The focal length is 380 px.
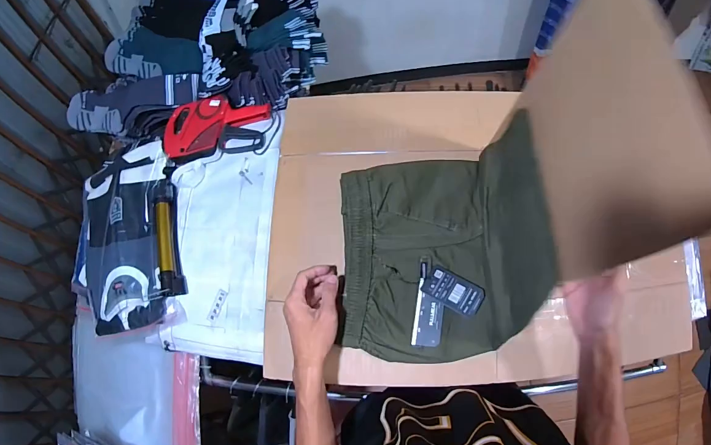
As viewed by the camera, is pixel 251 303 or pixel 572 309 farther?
pixel 251 303

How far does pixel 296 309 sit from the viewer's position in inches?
19.83

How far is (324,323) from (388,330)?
10.1 cm

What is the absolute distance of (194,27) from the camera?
0.79 meters

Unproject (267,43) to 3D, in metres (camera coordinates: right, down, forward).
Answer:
(-0.209, -0.394, 0.765)

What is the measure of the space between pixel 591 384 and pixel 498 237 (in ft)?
0.77

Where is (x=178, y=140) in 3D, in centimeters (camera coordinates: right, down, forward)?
(-35.3, -15.4, 67.2)

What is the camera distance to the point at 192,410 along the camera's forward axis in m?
0.64

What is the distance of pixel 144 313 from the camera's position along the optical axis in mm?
613

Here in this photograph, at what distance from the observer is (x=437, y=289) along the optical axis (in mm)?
539

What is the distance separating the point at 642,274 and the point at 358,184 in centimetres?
50.9

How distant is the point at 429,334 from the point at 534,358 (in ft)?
0.55

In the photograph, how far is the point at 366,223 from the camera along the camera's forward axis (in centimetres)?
58.2

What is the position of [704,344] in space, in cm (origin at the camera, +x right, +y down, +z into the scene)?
(158.9, 62.0, 112.1)

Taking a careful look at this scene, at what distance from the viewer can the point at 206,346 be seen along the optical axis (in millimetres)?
594

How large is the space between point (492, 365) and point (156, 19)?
3.600 feet

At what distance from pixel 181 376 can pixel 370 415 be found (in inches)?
15.71

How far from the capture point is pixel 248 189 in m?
0.67

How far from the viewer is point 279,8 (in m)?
0.79
